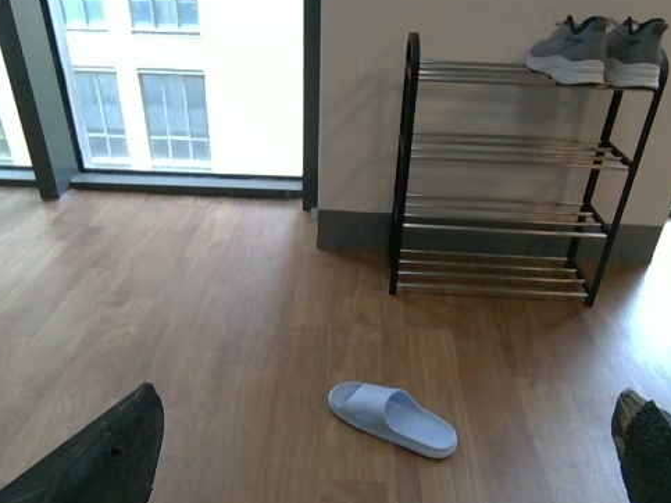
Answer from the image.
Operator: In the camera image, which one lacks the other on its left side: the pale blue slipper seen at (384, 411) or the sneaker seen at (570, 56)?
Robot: the pale blue slipper
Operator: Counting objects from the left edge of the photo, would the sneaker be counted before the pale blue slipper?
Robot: no
